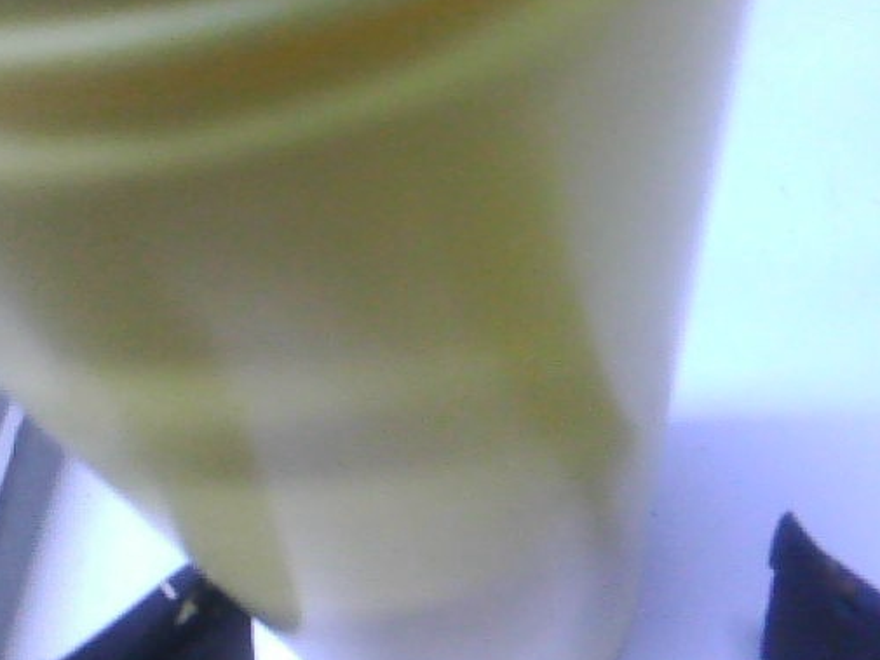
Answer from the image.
**What planar move lines the claw up with the cup at (323, 258), no forward motion (inches)? Format: JSON Positive means right and up.**
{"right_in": -0.5, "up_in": 2.4}

